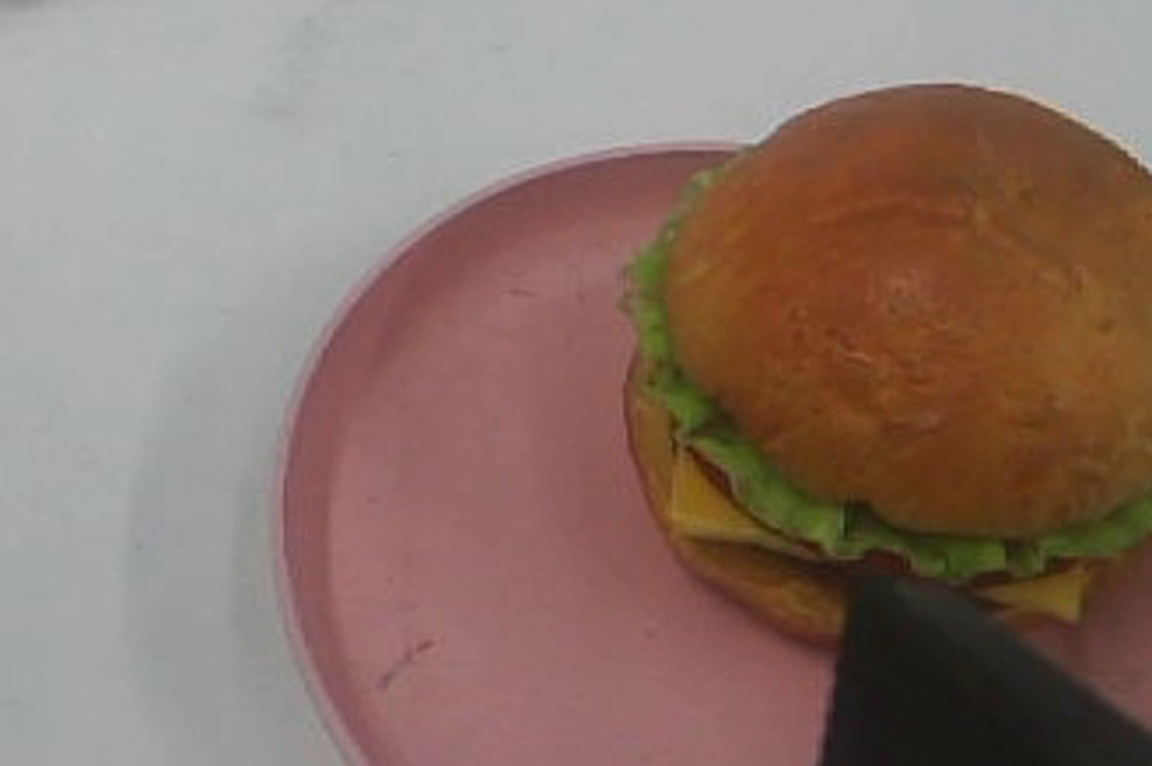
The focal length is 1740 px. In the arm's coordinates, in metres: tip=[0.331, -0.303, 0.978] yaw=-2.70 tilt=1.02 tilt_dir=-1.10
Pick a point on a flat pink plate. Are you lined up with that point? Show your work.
Flat pink plate: pixel (512, 645)
Where the gripper would land if lowered vertically: below the picture
Gap right in the picture ~ 0.033 m
Gap up in the picture ~ 0.117 m
Picture right, in the arm's axes = (cos(yaw), sin(yaw)) = (cos(-2.70), sin(-2.70)) = (-0.904, -0.427)
Picture up, in the arm's axes = (-sin(yaw), cos(yaw)) = (0.427, -0.904)
Move = gap right * picture right + gap up * picture up = 0.033 * (-0.904, -0.427) + 0.117 * (0.427, -0.904) = (0.020, -0.120) m
Target = tip + move = (0.331, -0.303) + (0.020, -0.120) = (0.351, -0.423) m
Distance to move = sqrt(0.020**2 + (-0.120)**2) = 0.122 m
Lined up (within 0.02 m)? 0.122 >= 0.02, so no
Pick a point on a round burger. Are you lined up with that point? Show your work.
Round burger: pixel (940, 351)
Where the gripper would land if lowered vertically: below the picture
Gap right in the picture ~ 0.108 m
Gap up in the picture ~ 0.133 m
Picture right, in the arm's axes = (cos(yaw), sin(yaw)) = (cos(-2.70), sin(-2.70)) = (-0.904, -0.427)
Picture up, in the arm's axes = (-sin(yaw), cos(yaw)) = (0.427, -0.904)
Move = gap right * picture right + gap up * picture up = 0.108 * (-0.904, -0.427) + 0.133 * (0.427, -0.904) = (-0.041, -0.166) m
Target = tip + move = (0.331, -0.303) + (-0.041, -0.166) = (0.290, -0.469) m
Distance to move = sqrt((-0.041)**2 + (-0.166)**2) = 0.171 m
Lined up (within 0.02 m)? 0.171 >= 0.02, so no
